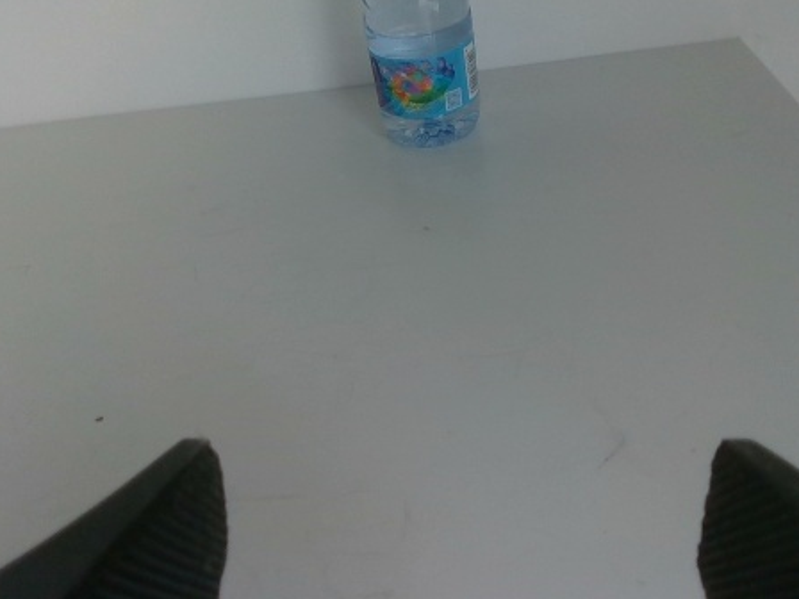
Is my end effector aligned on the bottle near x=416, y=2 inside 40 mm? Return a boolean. False
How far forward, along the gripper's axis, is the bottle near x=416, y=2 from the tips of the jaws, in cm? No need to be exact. 39 cm
